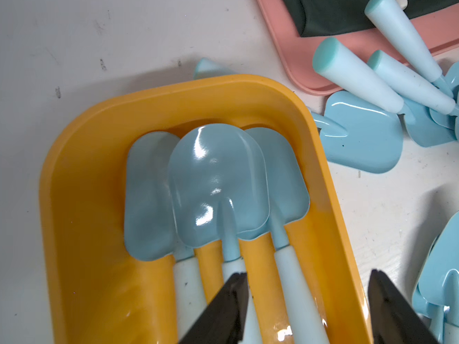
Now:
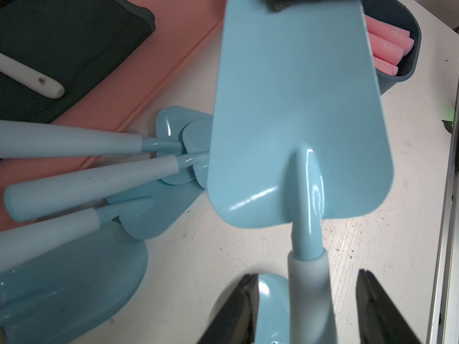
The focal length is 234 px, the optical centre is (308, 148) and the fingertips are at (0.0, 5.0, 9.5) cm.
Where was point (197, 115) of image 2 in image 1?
out of view
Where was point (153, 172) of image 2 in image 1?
[439, 101]
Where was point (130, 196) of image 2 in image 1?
[409, 106]
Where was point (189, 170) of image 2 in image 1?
[450, 119]
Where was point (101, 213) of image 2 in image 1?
[403, 104]
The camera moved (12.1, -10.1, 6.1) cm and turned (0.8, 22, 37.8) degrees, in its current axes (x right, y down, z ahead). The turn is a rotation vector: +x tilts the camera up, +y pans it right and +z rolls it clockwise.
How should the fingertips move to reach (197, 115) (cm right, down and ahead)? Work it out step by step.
In image 1: out of view, so can't triangulate
Depth by eye ≈ 24.4 cm
Right of the camera ≈ -11.5 cm
Down from the camera ≈ -3.3 cm
From the fingertips = (right, down, depth) - fingertips = (-11.5, -3.3, 24.4) - (0.0, 5.0, 9.5) = (-11.5, -8.3, 14.9) cm
Between the fingers? no
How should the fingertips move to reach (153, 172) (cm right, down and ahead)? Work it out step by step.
In image 1: (439, 101)
Lens distortion: small
Corrected for the turn = (439, 101) rotated by (-0.8, -22, -37.8) degrees = (295, 72)
Parallax in x = 295 - 153 = 142 px
Pixels from centre = 295 - 308 = -13 px
Depth = (focal length · move right - pixels from centre · move ahead) / parallax = (234 · 12.1 - (-13) · 6.1) / 142 = (2831.4 - (-79.3)) / 142 = 2910.7 / 142 = 20.5 cm
Right of the camera ≈ -13.6 cm
Down from the camera ≈ 1.9 cm
From the fingertips = (right, down, depth) - fingertips = (-13.6, 1.9, 20.5) - (0.0, 5.0, 9.5) = (-13.6, -3.1, 11.0) cm
Between the fingers? no
